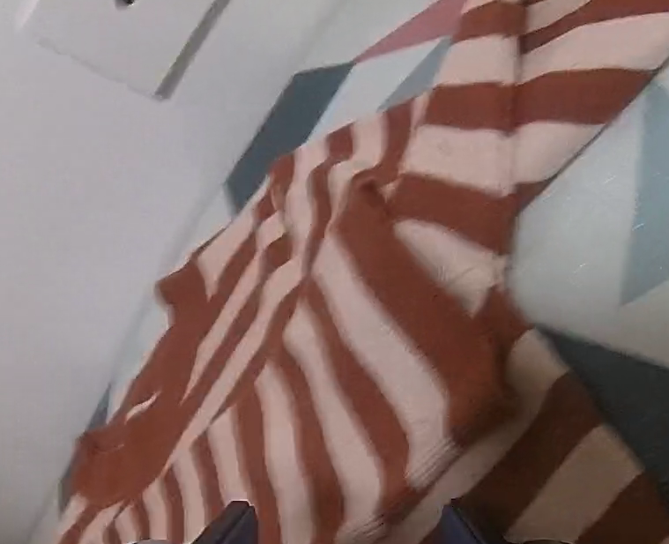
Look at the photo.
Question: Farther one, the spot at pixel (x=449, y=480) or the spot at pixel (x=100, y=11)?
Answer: the spot at pixel (x=100, y=11)

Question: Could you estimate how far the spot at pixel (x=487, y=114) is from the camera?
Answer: about 0.192 m

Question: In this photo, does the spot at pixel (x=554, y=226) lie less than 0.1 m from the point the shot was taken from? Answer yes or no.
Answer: no

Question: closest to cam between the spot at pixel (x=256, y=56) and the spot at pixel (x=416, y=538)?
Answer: the spot at pixel (x=416, y=538)

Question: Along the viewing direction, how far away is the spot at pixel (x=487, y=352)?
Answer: about 0.168 m

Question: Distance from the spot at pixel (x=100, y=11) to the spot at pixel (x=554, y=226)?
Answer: about 0.275 m

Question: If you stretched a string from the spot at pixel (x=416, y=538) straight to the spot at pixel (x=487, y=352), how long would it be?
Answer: about 0.055 m

